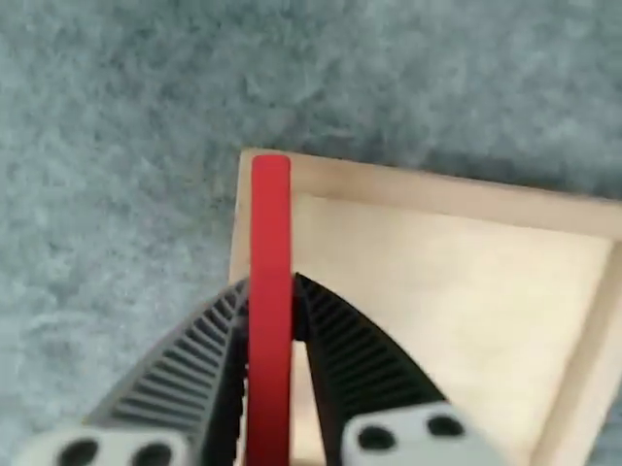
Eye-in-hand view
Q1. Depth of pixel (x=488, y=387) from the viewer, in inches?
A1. Approx. 6in

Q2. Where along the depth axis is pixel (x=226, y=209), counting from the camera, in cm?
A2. Approx. 14cm

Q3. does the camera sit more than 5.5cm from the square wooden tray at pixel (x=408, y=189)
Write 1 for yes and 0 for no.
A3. 1

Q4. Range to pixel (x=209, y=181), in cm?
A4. Approx. 14cm

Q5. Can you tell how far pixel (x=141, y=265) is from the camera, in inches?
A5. Approx. 6in

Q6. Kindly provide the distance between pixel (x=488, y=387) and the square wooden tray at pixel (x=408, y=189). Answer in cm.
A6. Approx. 8cm

